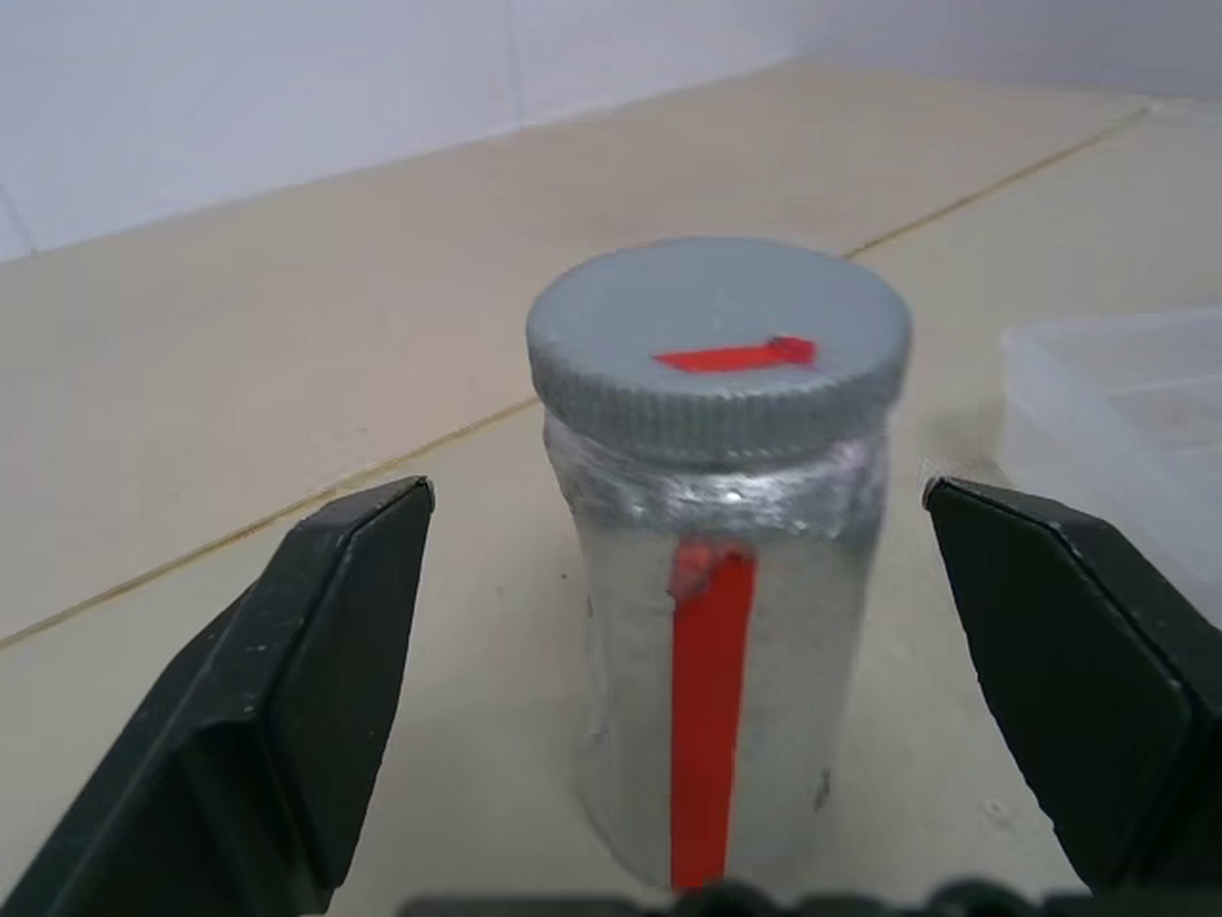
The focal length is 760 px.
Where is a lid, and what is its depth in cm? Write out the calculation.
Location: (720, 348)
Opposite edges: (529, 350), (905, 350)
Span in pixels = 905 - 529 = 376 px
Actual span ≈ 4.4 cm
Depth = focal length × actual span / span in pixels = 760 × 4.4 / 376 = 8.9 cm
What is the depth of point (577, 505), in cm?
9.3
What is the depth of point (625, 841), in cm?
12.8
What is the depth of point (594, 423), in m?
0.083
